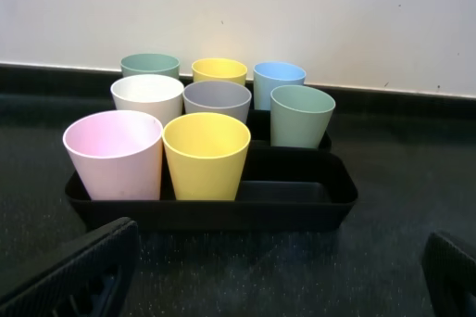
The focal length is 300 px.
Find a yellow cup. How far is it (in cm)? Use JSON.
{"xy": [207, 137], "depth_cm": 29.1}
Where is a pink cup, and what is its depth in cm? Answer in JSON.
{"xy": [110, 140], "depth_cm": 26.7}
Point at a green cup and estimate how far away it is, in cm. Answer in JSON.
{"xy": [297, 119], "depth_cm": 32.2}
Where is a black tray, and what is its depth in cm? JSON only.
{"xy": [297, 195], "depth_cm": 33.1}
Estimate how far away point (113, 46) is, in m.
0.439
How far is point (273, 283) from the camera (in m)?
0.242
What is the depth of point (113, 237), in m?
0.092
